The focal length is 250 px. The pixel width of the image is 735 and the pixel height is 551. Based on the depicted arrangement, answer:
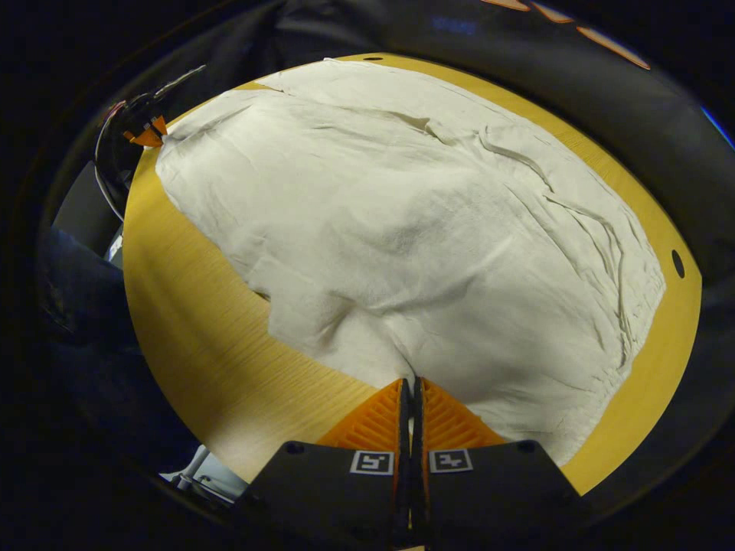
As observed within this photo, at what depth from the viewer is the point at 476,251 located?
14.9 cm

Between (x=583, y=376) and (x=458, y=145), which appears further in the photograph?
(x=458, y=145)

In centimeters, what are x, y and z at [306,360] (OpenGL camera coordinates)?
(-4.1, -6.1, -14.6)

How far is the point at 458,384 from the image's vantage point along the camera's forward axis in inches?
5.02

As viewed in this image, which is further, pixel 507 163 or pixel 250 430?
pixel 507 163

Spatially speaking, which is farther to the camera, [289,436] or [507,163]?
[507,163]

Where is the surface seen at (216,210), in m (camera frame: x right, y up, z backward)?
(-0.142, 0.067, -0.187)

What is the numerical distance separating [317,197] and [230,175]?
0.378 feet

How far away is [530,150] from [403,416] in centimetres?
29.5

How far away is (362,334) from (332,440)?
7.8cm

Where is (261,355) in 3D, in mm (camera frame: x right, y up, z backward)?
(-75, -61, -150)

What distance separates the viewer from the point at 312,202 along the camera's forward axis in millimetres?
175

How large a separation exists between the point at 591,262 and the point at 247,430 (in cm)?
31.7

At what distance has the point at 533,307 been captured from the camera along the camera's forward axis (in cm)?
13.4

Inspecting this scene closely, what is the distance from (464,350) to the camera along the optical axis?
13.2 centimetres

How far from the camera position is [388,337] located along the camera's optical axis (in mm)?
141

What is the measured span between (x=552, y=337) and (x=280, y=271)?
0.194 metres

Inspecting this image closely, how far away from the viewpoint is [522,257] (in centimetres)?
14.6

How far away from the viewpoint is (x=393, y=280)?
149 mm

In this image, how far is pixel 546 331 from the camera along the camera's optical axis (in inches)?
5.02

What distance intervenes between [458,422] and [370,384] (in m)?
0.068
